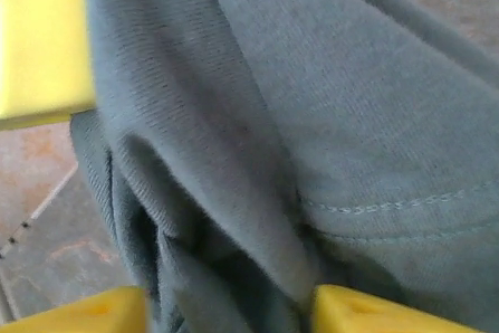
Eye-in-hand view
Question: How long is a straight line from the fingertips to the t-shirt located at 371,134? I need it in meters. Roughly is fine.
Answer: My estimate: 0.05m.

